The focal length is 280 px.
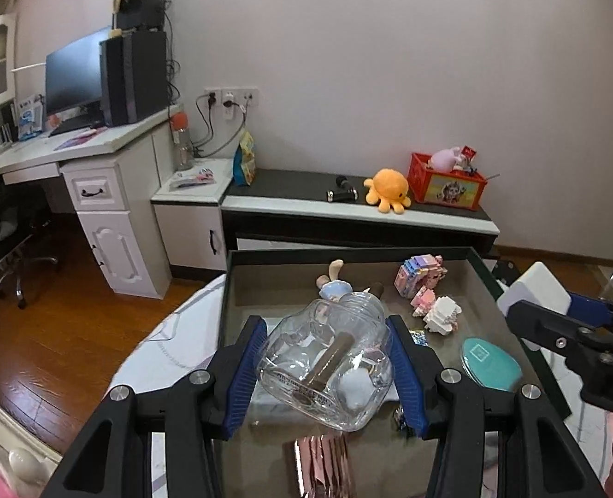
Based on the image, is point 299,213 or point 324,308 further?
point 299,213

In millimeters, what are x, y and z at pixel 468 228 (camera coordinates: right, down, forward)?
(670, -85, 1038)

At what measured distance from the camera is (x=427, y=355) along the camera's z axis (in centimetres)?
8.5

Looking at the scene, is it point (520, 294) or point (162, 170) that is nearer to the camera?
point (520, 294)

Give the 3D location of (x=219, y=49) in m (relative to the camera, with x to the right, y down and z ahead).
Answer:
(-0.389, -0.861, 0.965)

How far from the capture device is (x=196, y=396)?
6.7 centimetres

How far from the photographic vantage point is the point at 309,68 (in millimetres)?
1028

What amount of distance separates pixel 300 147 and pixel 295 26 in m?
0.569

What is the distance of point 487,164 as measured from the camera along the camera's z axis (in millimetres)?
1235

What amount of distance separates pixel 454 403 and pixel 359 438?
164 millimetres

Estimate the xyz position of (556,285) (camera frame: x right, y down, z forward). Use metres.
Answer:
(0.152, 0.023, 0.123)

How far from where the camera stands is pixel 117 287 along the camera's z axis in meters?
1.118

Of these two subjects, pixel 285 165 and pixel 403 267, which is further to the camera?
pixel 285 165

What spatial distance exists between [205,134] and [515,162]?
162.7 cm

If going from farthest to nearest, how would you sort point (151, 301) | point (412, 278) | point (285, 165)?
point (285, 165)
point (151, 301)
point (412, 278)

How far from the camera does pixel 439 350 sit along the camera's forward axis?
0.252m

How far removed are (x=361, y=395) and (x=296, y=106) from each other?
124.4cm

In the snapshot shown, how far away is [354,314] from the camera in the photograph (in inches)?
4.78

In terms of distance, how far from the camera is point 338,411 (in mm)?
95

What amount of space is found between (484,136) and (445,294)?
4.145 ft

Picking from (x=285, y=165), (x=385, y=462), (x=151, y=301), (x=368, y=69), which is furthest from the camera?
(x=285, y=165)

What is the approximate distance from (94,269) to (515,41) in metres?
2.473

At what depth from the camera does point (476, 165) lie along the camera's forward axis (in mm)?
1244
